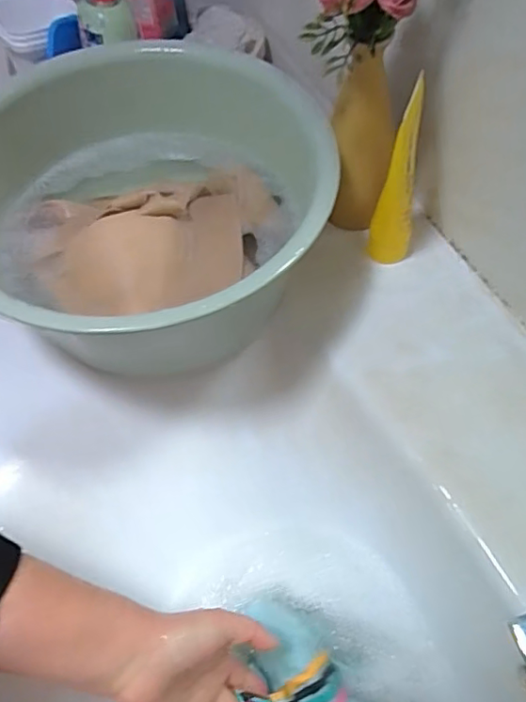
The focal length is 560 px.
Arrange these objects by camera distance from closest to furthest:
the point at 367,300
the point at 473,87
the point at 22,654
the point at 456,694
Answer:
1. the point at 22,654
2. the point at 456,694
3. the point at 473,87
4. the point at 367,300

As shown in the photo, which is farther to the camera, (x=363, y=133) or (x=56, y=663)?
(x=363, y=133)

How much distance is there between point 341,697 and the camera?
40.4cm

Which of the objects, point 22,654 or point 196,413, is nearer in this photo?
point 22,654

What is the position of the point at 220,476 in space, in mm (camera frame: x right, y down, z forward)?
(-38, 114, 502)

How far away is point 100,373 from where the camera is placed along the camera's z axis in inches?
18.82

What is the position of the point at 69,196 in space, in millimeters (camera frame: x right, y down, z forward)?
(-179, -142, 539)

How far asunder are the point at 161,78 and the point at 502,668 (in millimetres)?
570

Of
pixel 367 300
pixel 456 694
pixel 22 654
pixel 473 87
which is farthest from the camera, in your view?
pixel 367 300

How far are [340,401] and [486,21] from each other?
0.997 feet

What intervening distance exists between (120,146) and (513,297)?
1.289ft

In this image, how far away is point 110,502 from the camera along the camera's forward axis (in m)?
0.476

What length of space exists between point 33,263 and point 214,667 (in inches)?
13.89

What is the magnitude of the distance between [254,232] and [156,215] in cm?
8.5

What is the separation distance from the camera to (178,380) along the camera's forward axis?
0.498 metres

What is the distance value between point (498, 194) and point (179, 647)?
415 mm

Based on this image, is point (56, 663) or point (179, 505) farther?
point (179, 505)

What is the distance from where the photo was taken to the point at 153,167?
0.561 meters

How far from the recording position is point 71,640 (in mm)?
308

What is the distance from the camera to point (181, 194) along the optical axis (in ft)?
1.751

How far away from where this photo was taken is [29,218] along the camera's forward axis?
1.700 feet

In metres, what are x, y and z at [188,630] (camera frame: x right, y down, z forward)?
(-0.048, 0.180, 0.349)

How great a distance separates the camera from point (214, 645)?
0.355 m
